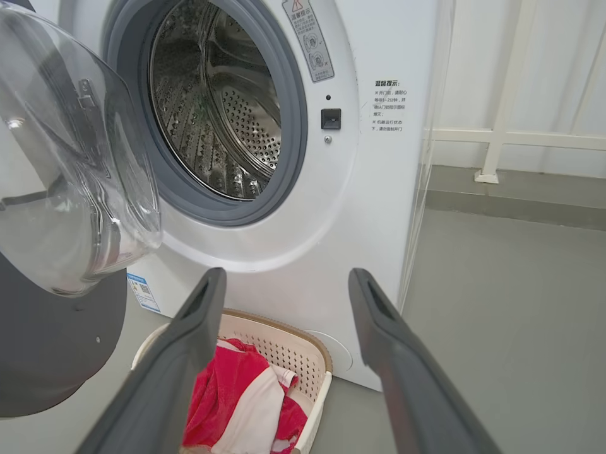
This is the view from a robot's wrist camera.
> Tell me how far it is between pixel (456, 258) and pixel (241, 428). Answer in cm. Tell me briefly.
Looks like 70.3 cm.
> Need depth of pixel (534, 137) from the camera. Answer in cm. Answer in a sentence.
The depth is 101.4 cm.
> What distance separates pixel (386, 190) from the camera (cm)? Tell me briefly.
Roughly 34.8 cm.
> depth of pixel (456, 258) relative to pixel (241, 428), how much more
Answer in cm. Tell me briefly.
Looks like 44.6 cm.
